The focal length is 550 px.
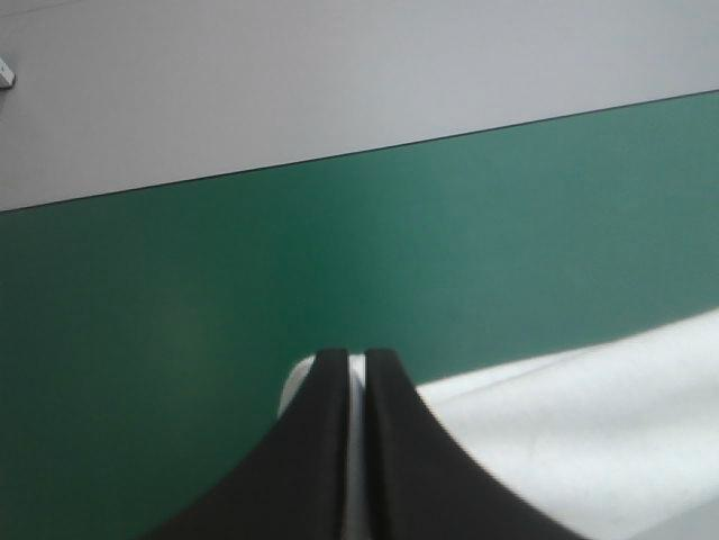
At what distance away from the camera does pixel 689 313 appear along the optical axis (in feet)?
1.006

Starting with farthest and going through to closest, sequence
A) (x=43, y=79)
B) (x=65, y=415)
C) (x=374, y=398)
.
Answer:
1. (x=43, y=79)
2. (x=65, y=415)
3. (x=374, y=398)

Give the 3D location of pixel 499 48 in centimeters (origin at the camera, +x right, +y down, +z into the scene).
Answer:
(11.3, -15.2, 43.9)

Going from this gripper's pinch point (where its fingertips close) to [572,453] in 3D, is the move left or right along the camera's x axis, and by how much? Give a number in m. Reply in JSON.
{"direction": "right", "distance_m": 0.103}

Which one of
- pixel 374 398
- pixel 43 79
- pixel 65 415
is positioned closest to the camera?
pixel 374 398

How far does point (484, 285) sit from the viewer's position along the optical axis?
0.326 meters

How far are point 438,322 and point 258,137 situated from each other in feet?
0.655

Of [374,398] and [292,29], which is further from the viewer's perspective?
[292,29]

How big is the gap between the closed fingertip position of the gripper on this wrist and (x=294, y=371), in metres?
0.200

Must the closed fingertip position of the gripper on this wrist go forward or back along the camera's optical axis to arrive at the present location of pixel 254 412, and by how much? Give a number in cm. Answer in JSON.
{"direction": "forward", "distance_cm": 18.0}

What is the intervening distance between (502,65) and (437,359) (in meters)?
0.244

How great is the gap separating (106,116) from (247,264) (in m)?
0.197

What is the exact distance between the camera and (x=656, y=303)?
0.308m

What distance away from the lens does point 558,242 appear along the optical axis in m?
0.337

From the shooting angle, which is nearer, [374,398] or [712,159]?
[374,398]

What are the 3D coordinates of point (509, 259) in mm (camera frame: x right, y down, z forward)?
(93, 10, 334)

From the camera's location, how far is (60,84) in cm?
47.4

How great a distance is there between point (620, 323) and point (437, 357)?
3.96 inches

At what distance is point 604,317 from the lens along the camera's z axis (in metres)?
0.307

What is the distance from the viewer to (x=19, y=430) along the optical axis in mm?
311

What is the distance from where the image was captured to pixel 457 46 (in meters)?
0.445

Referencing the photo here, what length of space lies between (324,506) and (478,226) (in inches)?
11.81

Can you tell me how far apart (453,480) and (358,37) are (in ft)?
1.451

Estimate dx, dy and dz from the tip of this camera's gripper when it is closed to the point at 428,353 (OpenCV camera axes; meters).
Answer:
(0.039, 0.030, 0.188)

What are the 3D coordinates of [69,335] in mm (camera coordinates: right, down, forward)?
(-174, 57, 341)

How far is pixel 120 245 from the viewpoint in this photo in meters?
0.375
